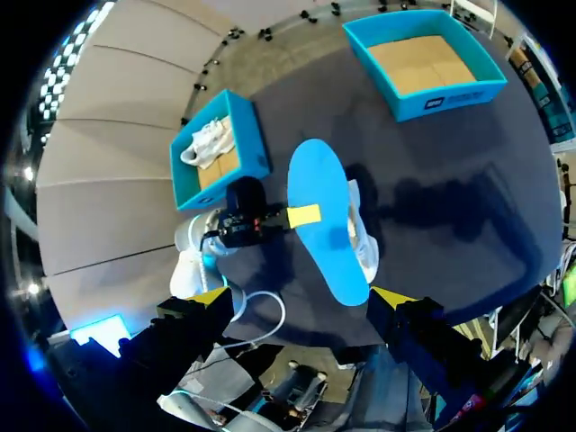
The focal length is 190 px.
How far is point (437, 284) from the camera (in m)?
0.414
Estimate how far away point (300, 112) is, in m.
0.522
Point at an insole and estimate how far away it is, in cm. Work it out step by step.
Pixel: (326, 220)
Opposite edges: (295, 230), (348, 219)
Size in the image = sqrt((348 - 295)^2 + (230 - 219)^2) = 54 px
Actual size: about 7.5 cm
Depth = focal length * actual size / size in the image = 190 * 7.5 / 54 = 26.4 cm
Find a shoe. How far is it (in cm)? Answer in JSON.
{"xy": [362, 246], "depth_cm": 40.7}
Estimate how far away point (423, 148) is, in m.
0.396
